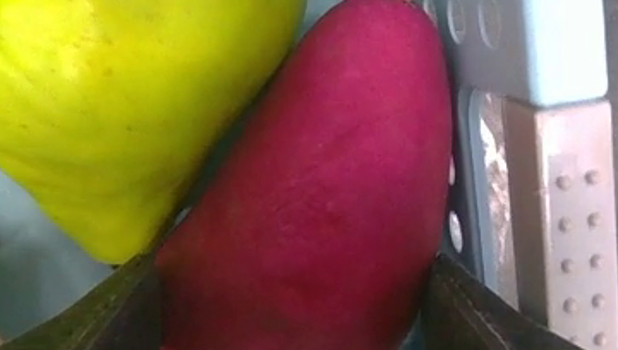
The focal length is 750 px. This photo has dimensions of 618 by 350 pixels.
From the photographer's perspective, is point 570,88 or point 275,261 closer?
point 570,88

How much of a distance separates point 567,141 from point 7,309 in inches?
5.49

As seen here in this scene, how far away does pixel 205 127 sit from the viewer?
13.0cm

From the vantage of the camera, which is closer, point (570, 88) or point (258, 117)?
point (570, 88)

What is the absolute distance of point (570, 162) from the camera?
110 mm

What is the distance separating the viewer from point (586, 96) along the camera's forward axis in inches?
4.22

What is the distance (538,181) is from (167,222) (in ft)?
0.24

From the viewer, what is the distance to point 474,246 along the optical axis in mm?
143

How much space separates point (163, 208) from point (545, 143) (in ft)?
0.24

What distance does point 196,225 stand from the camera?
140 mm

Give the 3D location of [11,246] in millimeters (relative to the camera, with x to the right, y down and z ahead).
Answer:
(-72, 17, 180)

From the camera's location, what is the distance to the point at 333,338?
0.450 ft

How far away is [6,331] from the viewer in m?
0.18

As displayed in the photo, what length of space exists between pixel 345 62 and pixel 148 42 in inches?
1.44

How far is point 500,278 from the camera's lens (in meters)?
0.13

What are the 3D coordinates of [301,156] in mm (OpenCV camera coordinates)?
(-1, -3, 131)

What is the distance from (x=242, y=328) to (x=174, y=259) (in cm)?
1.9

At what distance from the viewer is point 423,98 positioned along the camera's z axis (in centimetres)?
13.4

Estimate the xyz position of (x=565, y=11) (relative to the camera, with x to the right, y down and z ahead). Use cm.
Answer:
(3.6, -2.3, 10.4)

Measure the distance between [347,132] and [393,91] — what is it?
0.01 meters
